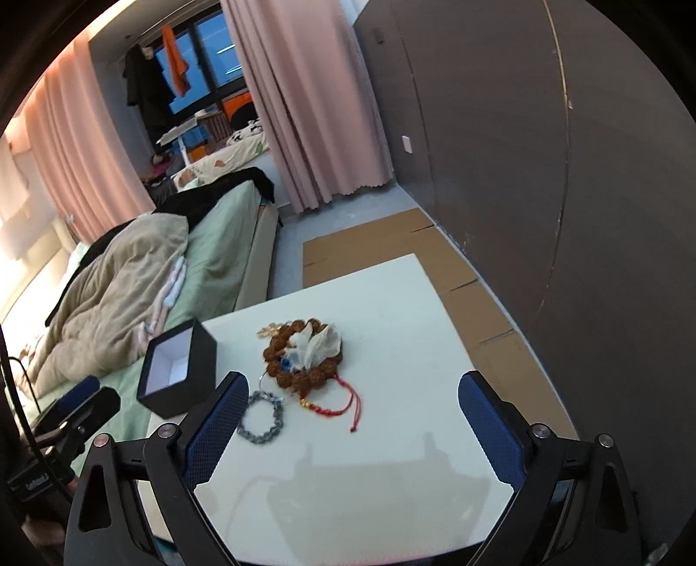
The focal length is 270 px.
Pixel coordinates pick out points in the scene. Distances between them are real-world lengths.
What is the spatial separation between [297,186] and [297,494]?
1.646 m

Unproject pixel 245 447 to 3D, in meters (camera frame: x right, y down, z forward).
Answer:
(-0.113, 0.157, 0.238)

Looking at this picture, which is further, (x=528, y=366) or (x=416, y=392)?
(x=528, y=366)

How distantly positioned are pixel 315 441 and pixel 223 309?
1.767 ft

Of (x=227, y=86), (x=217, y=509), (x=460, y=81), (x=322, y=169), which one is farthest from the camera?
(x=227, y=86)

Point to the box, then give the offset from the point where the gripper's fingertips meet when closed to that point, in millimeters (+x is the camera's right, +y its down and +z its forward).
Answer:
[179,370], offset (-271, 74, 216)

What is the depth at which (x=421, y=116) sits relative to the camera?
872mm

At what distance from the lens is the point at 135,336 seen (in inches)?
16.10

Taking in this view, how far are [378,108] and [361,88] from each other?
7.62 inches

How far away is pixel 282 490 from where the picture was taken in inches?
7.82

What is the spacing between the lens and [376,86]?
47.30 inches

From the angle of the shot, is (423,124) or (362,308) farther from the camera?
(423,124)

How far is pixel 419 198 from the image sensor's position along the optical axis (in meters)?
1.360

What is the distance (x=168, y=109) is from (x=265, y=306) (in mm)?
2521

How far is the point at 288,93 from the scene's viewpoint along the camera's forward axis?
1.148 m

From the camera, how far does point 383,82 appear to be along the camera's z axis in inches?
41.73

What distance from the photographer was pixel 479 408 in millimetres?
88

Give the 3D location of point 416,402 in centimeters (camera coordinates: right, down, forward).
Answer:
(6.0, 9.4, 23.1)
